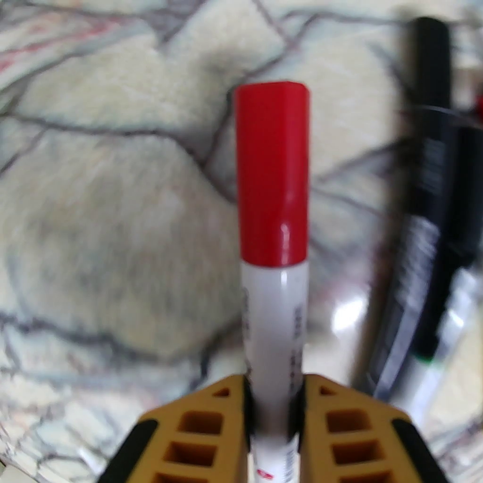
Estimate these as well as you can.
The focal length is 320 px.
Operator: I'm curious how wide the red cap near [271, 111] is. Tell me briefly.
Robot: Around 1.4 centimetres across.
Operator: Which of the two, the red cap near [271, 111] or the black marker near [432, 181], is further from the camera? Tell me briefly.
Robot: The black marker, by depth.
Operator: Give an estimate of the overall length of the red cap near [271, 111]. Tell me briefly.
Robot: Maybe 3.7 centimetres.
Operator: Taking depth into account, what's the distance between the red cap near [271, 111] and the black marker near [432, 181]? Tell me briefly.
Robot: They're about 5.0 centimetres apart.
